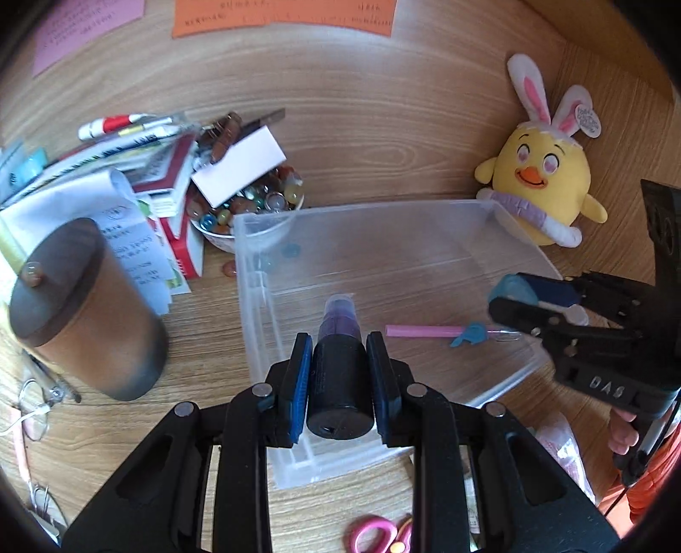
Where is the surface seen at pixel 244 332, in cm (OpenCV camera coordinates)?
(-4.5, 2.7, 11.5)

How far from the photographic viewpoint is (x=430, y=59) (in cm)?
20.7

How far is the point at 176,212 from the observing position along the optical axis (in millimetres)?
157

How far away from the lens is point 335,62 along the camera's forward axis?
0.635 ft

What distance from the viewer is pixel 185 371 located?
0.17 meters

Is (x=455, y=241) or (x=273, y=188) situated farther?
(x=455, y=241)

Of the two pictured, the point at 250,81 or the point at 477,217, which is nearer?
the point at 250,81

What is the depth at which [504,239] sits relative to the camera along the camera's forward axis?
0.24 metres

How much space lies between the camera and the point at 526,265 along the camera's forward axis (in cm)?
21.3

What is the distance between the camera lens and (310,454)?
0.14 meters

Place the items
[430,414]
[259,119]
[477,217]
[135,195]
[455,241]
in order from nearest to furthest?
[430,414]
[135,195]
[259,119]
[477,217]
[455,241]

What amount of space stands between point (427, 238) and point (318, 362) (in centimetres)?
19.2

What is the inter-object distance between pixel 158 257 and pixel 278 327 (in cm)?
11.5

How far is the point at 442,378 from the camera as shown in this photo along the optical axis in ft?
0.61

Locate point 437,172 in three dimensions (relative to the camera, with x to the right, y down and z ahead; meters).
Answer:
(0.140, -0.150, 0.341)

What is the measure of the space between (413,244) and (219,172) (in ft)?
0.62

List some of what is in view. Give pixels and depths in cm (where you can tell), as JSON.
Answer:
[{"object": "purple cap", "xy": [340, 320], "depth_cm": 12.4}, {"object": "lidded brown mug", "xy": [85, 310]}, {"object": "pink pen", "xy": [425, 331], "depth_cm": 20.4}, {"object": "clear plastic bin", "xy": [255, 297]}]

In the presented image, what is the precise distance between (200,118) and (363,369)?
0.843 ft
